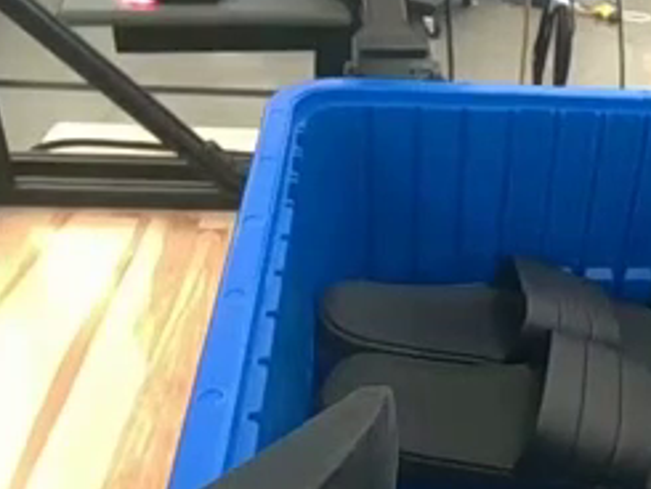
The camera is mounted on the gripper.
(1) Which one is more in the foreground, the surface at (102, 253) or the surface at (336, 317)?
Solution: The surface at (336, 317)
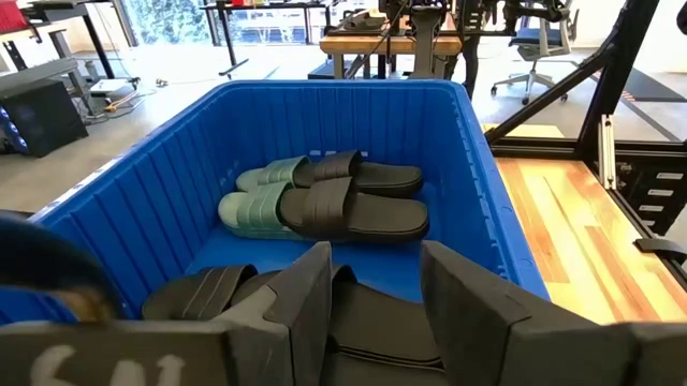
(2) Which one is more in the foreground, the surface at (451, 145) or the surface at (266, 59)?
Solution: The surface at (451, 145)
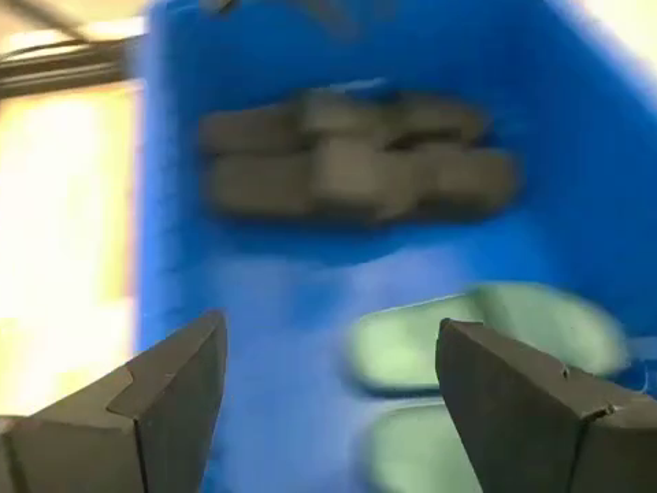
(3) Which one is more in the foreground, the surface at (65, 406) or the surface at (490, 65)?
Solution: The surface at (65, 406)
